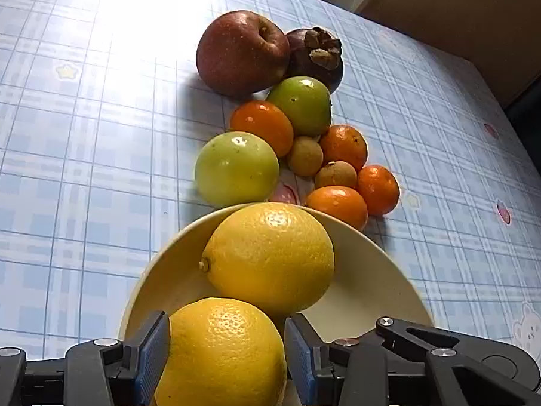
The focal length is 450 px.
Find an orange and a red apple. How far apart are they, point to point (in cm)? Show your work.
Orange: at (260, 118), depth ≈ 27.9 cm
Red apple: at (243, 51), depth ≈ 27.8 cm
Difference across the image ≈ 4.7 cm
Depth difference = 27.9 - 27.8 = 0.1 cm
Total distance = √(difference across the image² + depth difference²) = √(4.7² + 0.1²) = 4.7 cm
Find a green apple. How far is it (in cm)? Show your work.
Pixel: (236, 169)
Opposite edges: (194, 174), (277, 161)
Span in pixels = √((277 - 194)² + (174 - 161)²) = 84 px
True span ≈ 4.6 cm
Distance = focal length × true span / span in pixels = 450 × 4.6 / 84 = 24.6 cm
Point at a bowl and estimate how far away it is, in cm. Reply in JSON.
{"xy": [369, 288], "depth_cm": 26.6}
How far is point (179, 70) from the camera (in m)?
0.313
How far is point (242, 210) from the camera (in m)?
0.204
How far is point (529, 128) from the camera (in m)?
0.662
